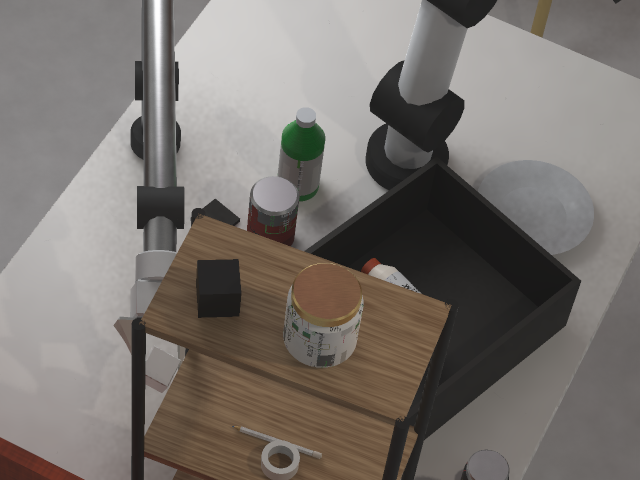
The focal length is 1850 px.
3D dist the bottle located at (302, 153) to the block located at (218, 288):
0.79 meters
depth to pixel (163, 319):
2.06 meters
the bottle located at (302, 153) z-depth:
2.80 meters
